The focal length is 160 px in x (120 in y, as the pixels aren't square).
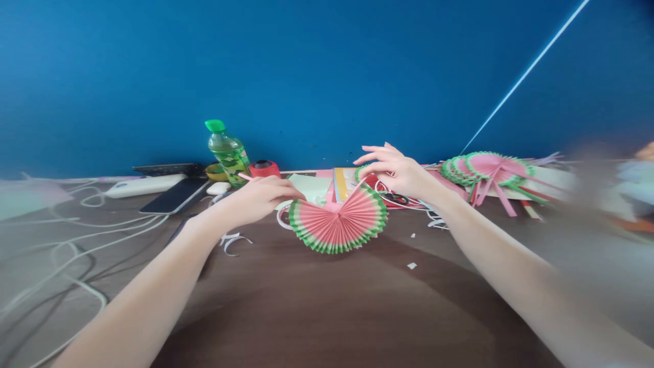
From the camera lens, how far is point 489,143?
1.452 feet

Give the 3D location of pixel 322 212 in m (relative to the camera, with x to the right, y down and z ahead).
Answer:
(0.002, 0.056, 0.250)

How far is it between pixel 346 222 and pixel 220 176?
0.360m

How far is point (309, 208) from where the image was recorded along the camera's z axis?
0.828 feet

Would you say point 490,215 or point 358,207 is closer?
point 358,207

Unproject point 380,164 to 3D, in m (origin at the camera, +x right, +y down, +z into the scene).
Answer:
(0.086, -0.041, 0.238)

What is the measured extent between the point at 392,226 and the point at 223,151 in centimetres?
40.0

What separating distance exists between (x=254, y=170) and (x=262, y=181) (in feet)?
0.557

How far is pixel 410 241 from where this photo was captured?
295mm

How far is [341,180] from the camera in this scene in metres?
0.445

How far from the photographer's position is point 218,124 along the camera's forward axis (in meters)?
0.314

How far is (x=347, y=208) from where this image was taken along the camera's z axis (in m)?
0.249

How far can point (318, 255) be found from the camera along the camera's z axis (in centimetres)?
27.0

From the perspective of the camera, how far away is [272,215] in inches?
13.36

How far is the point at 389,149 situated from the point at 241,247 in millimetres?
326

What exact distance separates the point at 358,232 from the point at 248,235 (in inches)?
7.98

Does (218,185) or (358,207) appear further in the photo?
(218,185)

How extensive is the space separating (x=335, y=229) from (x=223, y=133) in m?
0.325

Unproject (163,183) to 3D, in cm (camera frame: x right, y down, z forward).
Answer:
(-39.5, -0.7, 40.9)

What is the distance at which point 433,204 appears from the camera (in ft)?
0.726
